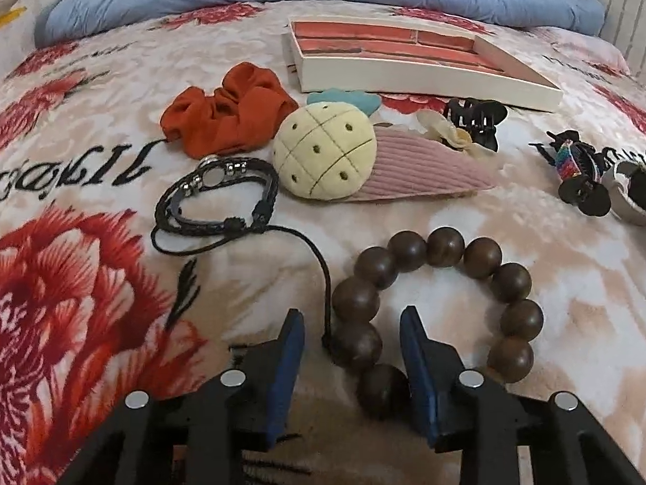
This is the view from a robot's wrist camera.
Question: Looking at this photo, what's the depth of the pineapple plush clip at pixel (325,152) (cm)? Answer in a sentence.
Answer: The pineapple plush clip at pixel (325,152) is at a depth of 15.5 centimetres.

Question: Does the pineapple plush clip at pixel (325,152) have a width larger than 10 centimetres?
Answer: no

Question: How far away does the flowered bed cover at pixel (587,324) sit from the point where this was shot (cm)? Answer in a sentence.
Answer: From the viewpoint of this photo, the flowered bed cover at pixel (587,324) is 12.3 centimetres away.

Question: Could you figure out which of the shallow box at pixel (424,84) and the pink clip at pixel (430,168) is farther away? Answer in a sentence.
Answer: Ranking the shallow box at pixel (424,84) and the pink clip at pixel (430,168) by depth, the farther comes out as the shallow box.

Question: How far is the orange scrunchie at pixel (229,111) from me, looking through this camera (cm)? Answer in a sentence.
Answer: The estimated depth of the orange scrunchie at pixel (229,111) from the camera is 21.0 centimetres.

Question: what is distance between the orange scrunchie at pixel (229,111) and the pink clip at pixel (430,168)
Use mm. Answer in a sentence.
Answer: The segment joining the orange scrunchie at pixel (229,111) and the pink clip at pixel (430,168) has a length of 146 millimetres.

